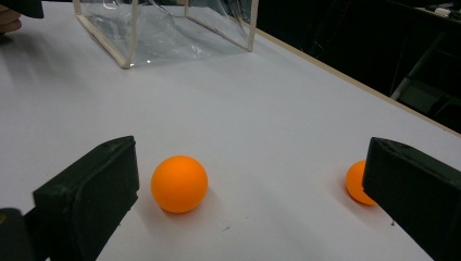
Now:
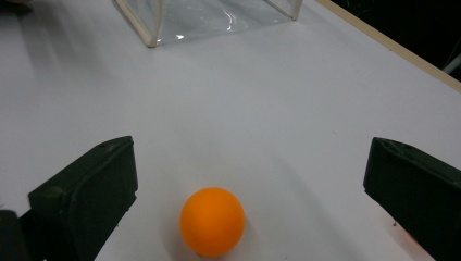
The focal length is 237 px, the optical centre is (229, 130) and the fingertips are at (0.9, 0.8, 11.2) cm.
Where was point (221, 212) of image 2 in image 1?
[187, 171]
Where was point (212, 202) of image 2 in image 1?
[180, 164]
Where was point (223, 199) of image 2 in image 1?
[190, 164]
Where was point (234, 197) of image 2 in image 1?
[199, 163]
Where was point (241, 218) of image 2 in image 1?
[205, 179]
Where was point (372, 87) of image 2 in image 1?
[317, 98]
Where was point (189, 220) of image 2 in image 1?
[159, 179]
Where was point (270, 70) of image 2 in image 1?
[230, 85]
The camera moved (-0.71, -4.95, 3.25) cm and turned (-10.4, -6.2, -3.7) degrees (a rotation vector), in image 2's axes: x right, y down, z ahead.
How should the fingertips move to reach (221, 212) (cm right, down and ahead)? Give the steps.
In image 1: (187, 171)
Lens distortion: small
Without the rotation = (187, 171) rotated by (10.4, 6.2, 3.7) degrees = (212, 125)
Disparity in y = 125 - 212 = -87 px
Pixels from centre = 125 - 130 = -5 px
Depth = (focal length * move down - pixels from centre * move ahead) / disparity = (237 * (-4.95) - (-5) * 3.25) / (-87) = (-1173.15 - (-16.25)) / (-87) = -1156.9 / (-87) = 13.3 cm
Right of the camera = (x - centre x) * depth / focal length = (221 - 229) * 13.3 / 237 = -0.4 cm
Down from the camera = (y - centre y) * depth / focal length = (212 - 130) * 13.3 / 237 = 4.6 cm
From the fingertips = (right, down, depth) - fingertips = (-0.4, 4.6, 13.3) - (0.9, 0.8, 11.2) = (-1.3, 3.8, 2.1) cm
Is that point where the fingertips would close? no
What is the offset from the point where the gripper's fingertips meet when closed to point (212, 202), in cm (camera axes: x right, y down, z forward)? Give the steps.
In image 1: (180, 164)
Lens distortion: small
Without the rotation = (180, 164) rotated by (10.4, 6.2, 3.7) degrees = (206, 118)
Disparity in y = 118 - 202 = -84 px
Pixels from centre = 118 - 130 = -12 px
Depth = (focal length * move down - pixels from centre * move ahead) / disparity = (237 * (-4.95) - (-12) * 3.25) / (-84) = (-1173.15 - (-39)) / (-84) = -1134.15 / (-84) = 13.5 cm
Right of the camera = (x - centre x) * depth / focal length = (212 - 229) * 13.5 / 237 = -1.0 cm
Down from the camera = (y - centre y) * depth / focal length = (202 - 130) * 13.5 / 237 = 4.1 cm
From the fingertips = (right, down, depth) - fingertips = (-1.0, 4.1, 13.5) - (0.9, 0.8, 11.2) = (-1.9, 3.3, 2.3) cm
Is that point where the fingertips would close? no
